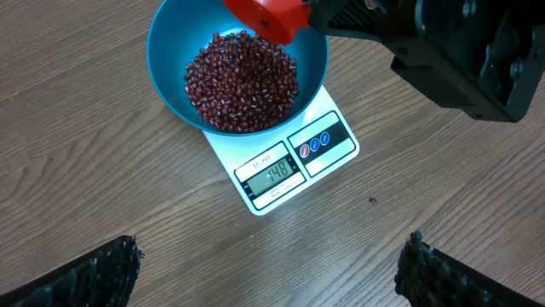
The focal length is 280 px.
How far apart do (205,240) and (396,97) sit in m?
0.301

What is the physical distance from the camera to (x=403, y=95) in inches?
14.36

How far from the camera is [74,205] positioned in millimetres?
321

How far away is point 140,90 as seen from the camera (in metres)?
0.347

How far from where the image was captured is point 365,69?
367mm

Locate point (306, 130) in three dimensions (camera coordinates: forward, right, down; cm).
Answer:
(32.8, 3.9, -2.9)

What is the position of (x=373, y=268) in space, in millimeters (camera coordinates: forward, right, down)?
(329, 119, 136)

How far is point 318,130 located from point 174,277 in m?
0.238

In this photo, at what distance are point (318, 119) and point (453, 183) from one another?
19.3 centimetres

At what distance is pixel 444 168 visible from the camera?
0.353m

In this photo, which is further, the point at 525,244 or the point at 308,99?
the point at 525,244

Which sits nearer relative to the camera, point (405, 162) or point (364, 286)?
point (364, 286)

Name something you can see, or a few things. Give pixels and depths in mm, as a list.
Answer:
- display [272, 173]: 322 mm
- bowl [166, 63]: 275 mm
- scale [335, 153]: 331 mm

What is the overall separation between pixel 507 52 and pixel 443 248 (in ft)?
1.044

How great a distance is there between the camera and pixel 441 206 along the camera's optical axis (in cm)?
34.5

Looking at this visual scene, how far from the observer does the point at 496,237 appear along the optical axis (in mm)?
343

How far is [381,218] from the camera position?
0.339 metres
